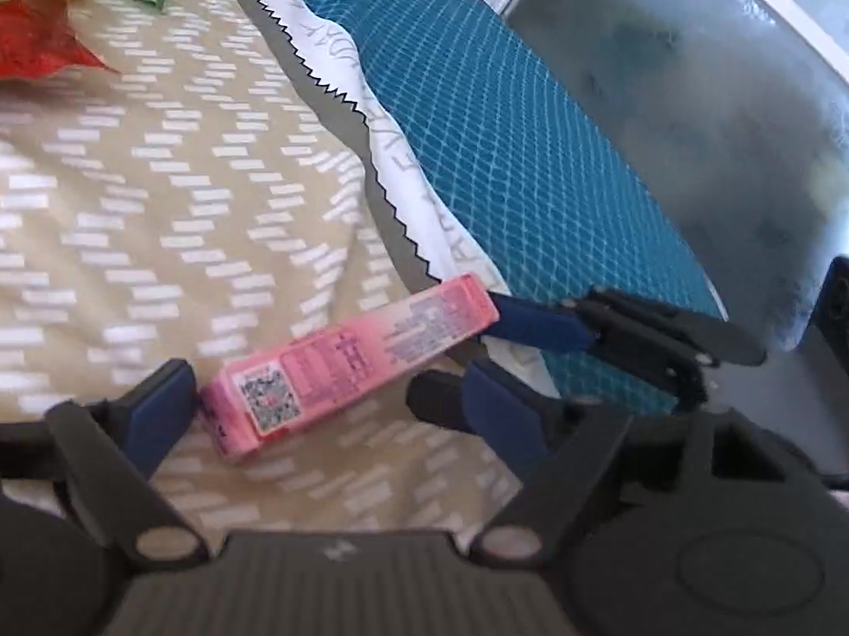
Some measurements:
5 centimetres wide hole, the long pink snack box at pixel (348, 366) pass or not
Yes.

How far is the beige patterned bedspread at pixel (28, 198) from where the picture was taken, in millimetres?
165 millimetres.

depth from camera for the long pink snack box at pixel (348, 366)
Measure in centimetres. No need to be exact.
16 centimetres.

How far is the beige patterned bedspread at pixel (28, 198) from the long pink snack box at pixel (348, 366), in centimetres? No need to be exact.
11 centimetres.

